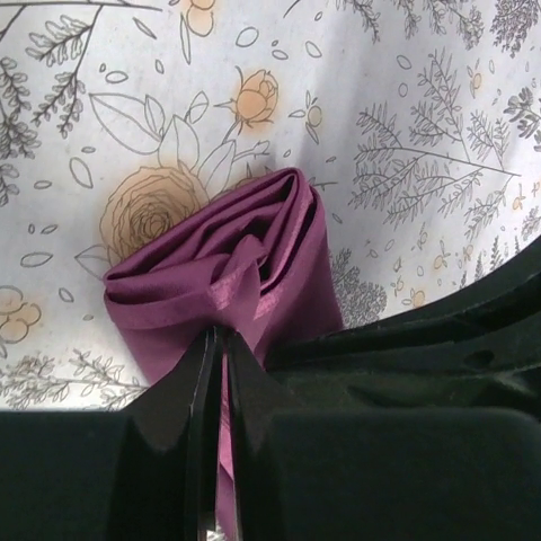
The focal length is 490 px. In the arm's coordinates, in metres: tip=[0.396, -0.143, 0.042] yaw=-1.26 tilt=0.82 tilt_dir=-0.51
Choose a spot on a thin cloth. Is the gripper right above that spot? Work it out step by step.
Thin cloth: pixel (233, 271)
Spot straight below the gripper: (169, 305)
Error right in the image ≈ 0.004 m
Error up in the image ≈ 0.021 m
Image right, in the arm's axes = (cos(yaw), sin(yaw)) = (cos(-1.26), sin(-1.26)) = (0.306, -0.952)
Image up, in the arm's axes = (-sin(yaw), cos(yaw)) = (0.952, 0.306)
Move = error right × image right + error up × image up = 0.004 × (0.306, -0.952) + 0.021 × (0.952, 0.306) = (0.021, 0.003) m
Target = tip + move = (0.396, -0.143) + (0.021, 0.003) = (0.417, -0.140) m
Distance to move = √(0.021² + 0.003²) = 0.021 m
Lined up (within 0.02 m)? 0.021 ≥ 0.02, so no
